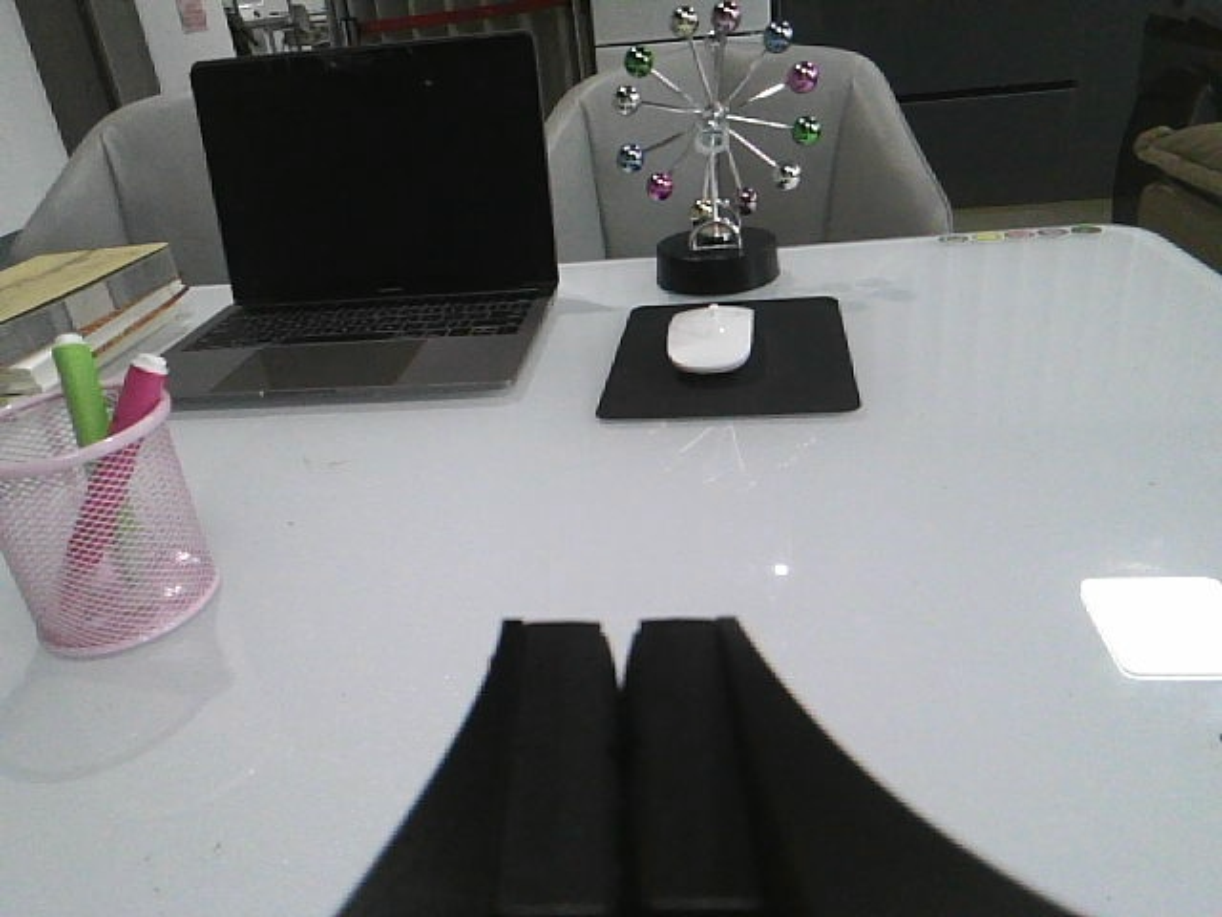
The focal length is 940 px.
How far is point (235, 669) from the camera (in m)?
0.409
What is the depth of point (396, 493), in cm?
53.1
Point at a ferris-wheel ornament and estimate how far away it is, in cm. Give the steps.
Location: (728, 256)
Edge pixels: (616, 153), (818, 141)
Size in the image = √((818 - 616)² + (153 - 141)²) = 202 px
Physical size ≈ 16.5 cm
Depth = focal length · physical size / size in the image = 940 · 16.5 / 202 = 76.8 cm
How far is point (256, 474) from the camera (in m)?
0.571
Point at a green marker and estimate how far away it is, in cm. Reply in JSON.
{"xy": [73, 354], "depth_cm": 43.8}
